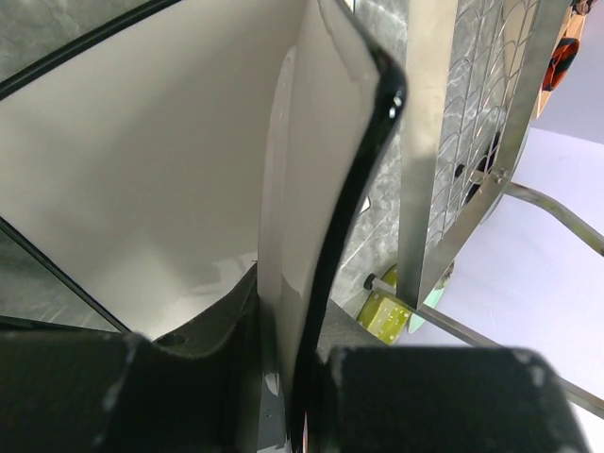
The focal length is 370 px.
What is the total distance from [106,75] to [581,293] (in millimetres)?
918

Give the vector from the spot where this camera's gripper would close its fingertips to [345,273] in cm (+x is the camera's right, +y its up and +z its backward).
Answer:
(5.9, -3.5, -28.7)

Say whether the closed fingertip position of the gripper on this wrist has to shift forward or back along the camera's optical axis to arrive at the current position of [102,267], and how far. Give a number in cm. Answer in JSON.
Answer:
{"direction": "forward", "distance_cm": 2.0}

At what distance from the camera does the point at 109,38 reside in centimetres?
13.5

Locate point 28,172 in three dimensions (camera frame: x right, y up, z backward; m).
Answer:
(-0.096, 0.020, -0.129)

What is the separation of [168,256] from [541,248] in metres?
0.863

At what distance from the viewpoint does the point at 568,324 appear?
2.441 feet

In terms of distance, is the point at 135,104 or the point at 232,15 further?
the point at 232,15

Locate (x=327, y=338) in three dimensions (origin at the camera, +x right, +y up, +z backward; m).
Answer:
(0.006, -0.023, -0.077)

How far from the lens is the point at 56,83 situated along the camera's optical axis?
126mm

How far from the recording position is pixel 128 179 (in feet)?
0.538

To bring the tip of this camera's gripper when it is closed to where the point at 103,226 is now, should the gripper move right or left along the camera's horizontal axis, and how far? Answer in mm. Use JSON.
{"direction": "left", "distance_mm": 81}

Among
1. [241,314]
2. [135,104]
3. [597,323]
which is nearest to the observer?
[241,314]

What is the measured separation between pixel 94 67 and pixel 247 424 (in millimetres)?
131

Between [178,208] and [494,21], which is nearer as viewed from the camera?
[178,208]

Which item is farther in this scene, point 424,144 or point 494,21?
point 494,21

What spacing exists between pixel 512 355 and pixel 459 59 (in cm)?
46.4

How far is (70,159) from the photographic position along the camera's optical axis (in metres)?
0.139

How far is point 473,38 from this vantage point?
42.8cm

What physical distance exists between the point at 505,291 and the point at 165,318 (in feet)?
2.638

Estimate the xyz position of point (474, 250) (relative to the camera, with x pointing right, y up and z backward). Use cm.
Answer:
(41.1, -5.1, -87.0)

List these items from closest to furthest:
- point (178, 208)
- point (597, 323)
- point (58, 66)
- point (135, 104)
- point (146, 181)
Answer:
1. point (58, 66)
2. point (135, 104)
3. point (146, 181)
4. point (178, 208)
5. point (597, 323)

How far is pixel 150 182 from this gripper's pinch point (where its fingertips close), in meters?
0.080

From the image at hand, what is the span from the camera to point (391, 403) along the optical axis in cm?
3.0

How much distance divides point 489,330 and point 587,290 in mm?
209

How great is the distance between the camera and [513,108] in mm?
493

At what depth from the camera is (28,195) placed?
0.432 ft
